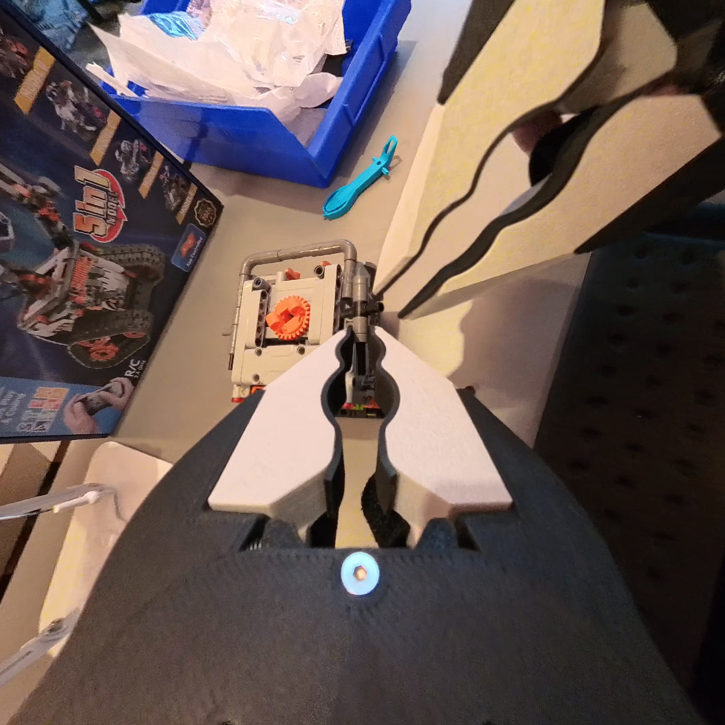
Question: Is the spot at column 369, row 284 or the spot at column 283, row 79 the nearer one?
Answer: The spot at column 369, row 284.

Question: From the camera's viewpoint, is the spot at column 104, row 87 closer in than the brick-built motor block at column 288, row 318?
Answer: No.

Question: Between the spot at column 701, row 386 and the brick-built motor block at column 288, row 318, how far is it? Roughly is fine.
Answer: ~25 cm.

Question: Quick one: depth of the spot at column 607, row 377? Roughly is fine.
Answer: ~20 cm.

Question: I'm checking: the spot at column 98, row 542 further than 60 cm from the camera?
Answer: No.

Question: As seen in the photo, which lies farther from the camera: the spot at column 701, row 386 or the spot at column 426, row 76?
Answer: The spot at column 426, row 76.

Question: Tell me the distance between the spot at column 607, row 377 and the spot at column 283, row 79. Roughly is fine.
Answer: ~35 cm.

Question: Distance between the spot at column 98, row 542 and the spot at column 369, row 284 please
Roughly is fine.
Answer: ~41 cm.

